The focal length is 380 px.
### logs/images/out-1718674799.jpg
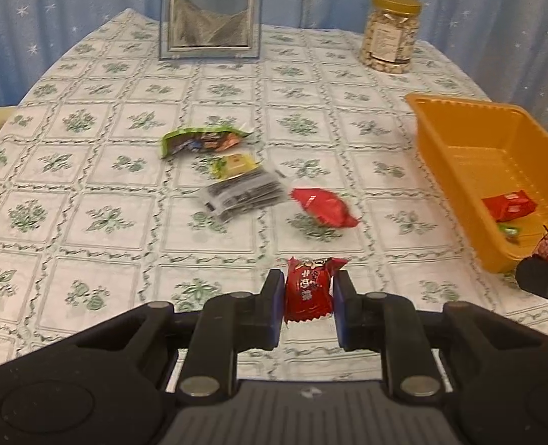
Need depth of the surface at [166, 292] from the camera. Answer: The depth is 29.9cm.
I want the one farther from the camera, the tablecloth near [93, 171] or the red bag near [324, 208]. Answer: The tablecloth is more distant.
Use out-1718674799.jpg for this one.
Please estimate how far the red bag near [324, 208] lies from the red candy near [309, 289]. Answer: approx 18.6cm
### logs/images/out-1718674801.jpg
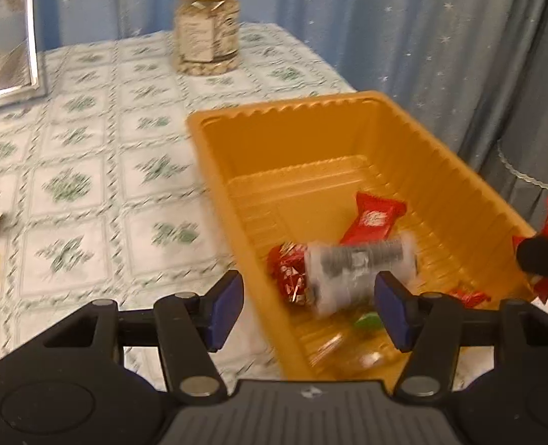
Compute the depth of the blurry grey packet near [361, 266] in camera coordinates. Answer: 25.3cm, roughly.
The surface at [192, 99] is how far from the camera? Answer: 46.4cm, roughly.
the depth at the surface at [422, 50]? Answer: 103.8cm, roughly.
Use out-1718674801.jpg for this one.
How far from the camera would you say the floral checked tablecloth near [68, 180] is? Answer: I'd estimate 34.2cm.
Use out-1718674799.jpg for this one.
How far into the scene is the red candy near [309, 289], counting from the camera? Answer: I'd say 14.6cm.
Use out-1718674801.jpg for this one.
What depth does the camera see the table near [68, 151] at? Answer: Roughly 37.3cm from the viewpoint.
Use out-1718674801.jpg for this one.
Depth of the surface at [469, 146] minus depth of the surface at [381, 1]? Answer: It's 49.6cm farther away.
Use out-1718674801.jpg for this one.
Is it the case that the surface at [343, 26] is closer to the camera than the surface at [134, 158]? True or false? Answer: False
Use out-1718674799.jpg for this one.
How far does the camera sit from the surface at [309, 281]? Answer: Somewhere near 14.8cm.
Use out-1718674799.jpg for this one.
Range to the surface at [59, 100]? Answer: I'd estimate 48.6cm.
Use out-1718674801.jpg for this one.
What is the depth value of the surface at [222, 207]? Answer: I'd say 24.9cm.
